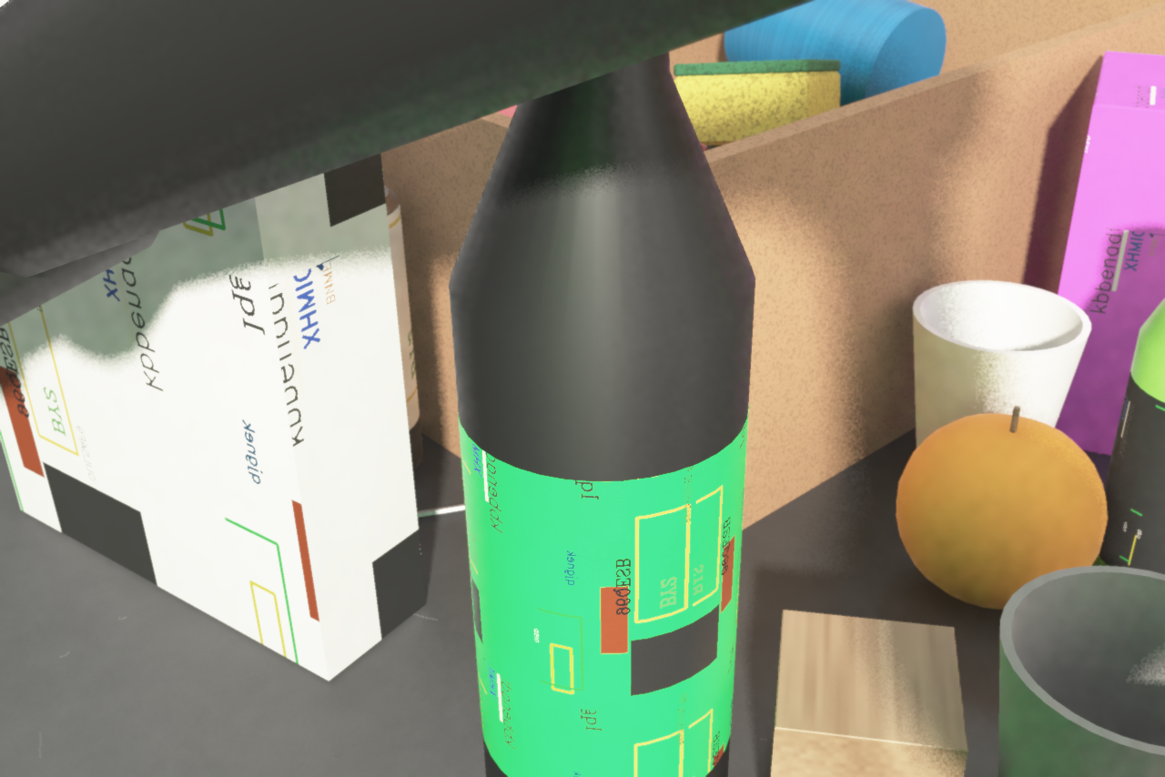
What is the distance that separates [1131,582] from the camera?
1.189ft

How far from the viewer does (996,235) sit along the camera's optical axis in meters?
0.587

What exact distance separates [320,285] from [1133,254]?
0.347 m

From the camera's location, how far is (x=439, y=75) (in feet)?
0.518

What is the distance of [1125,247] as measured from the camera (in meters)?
0.530

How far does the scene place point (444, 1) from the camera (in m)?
0.144

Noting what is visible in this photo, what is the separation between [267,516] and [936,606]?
0.840ft

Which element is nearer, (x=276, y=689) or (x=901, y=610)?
(x=276, y=689)

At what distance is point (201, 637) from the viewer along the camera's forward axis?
1.558ft

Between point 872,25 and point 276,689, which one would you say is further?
point 872,25

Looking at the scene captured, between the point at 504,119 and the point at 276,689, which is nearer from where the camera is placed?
the point at 276,689

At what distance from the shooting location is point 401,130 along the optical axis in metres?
0.178

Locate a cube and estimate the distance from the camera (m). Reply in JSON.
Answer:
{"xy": [866, 699], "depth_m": 0.364}

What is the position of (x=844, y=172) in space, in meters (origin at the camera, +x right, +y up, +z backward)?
(0.103, 0.085, -0.486)

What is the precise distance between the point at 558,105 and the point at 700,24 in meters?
0.136

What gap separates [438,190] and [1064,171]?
1.022 ft

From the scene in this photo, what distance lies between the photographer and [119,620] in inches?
19.08

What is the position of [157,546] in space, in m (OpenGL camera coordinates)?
(-0.167, -0.062, -0.487)
